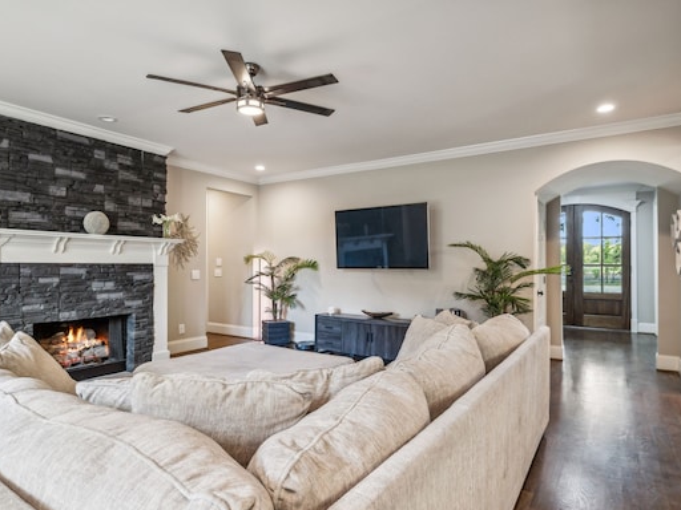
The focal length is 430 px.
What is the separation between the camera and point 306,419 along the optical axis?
1.01 meters

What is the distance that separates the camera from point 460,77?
328 centimetres

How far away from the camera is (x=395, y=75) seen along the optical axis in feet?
10.6

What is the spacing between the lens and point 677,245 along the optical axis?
4.34 metres

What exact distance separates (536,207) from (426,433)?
14.3 ft

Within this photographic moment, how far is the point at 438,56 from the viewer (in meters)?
2.95

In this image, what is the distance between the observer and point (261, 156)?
216 inches

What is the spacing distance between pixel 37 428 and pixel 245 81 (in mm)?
2430

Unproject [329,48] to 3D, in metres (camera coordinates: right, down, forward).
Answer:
(-0.08, -1.36, 2.83)

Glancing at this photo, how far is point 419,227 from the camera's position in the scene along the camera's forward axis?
5.33 metres

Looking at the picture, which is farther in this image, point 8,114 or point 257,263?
point 257,263

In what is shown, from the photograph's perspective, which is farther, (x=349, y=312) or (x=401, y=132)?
(x=349, y=312)

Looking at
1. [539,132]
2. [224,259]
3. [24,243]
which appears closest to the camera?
[24,243]

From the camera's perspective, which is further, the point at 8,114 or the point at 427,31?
the point at 8,114

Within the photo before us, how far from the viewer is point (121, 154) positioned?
4.71m

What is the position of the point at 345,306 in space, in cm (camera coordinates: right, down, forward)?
(6, 74, 611)

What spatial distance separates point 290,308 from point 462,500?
5.48 m

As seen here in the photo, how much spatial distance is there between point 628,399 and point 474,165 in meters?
2.88

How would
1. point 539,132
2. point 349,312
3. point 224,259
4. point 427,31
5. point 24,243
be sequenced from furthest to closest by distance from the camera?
1. point 224,259
2. point 349,312
3. point 539,132
4. point 24,243
5. point 427,31

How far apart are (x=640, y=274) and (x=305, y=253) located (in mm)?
5826

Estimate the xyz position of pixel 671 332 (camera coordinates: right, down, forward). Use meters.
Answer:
(3.70, 0.88, 4.86)

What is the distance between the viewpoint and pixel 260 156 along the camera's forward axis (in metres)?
5.50

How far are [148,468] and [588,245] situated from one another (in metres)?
8.86
